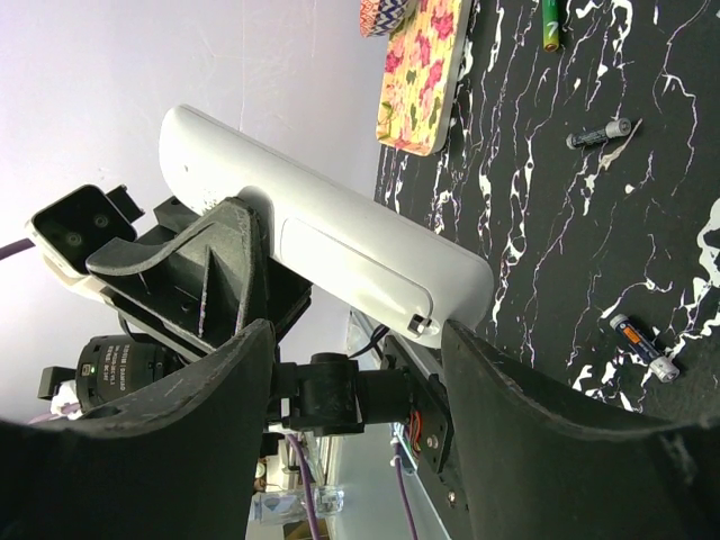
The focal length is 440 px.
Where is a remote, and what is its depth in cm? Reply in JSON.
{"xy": [327, 253], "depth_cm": 15.5}
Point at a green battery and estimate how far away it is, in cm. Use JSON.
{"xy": [550, 23], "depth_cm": 31.3}
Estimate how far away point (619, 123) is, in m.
0.25
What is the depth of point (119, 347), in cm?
28.2
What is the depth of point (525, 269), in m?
0.35
